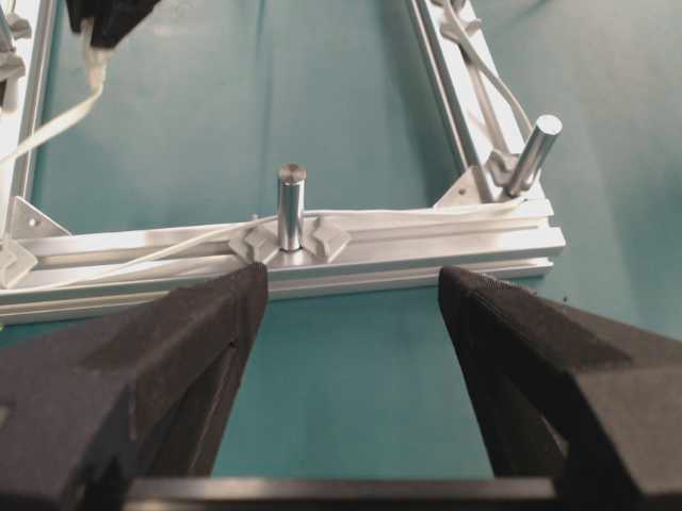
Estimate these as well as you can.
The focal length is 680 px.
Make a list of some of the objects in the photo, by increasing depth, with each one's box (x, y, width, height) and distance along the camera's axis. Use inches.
silver metal peg: [277, 164, 30, 87], 11.4 in
silver metal peg: [505, 115, 58, 82], 12.4 in
silver aluminum frame: [0, 0, 566, 324], 13.3 in
silver aluminum frame: [0, 0, 58, 231], 13.9 in
white flat cable: [443, 0, 89, 139], 16.7 in

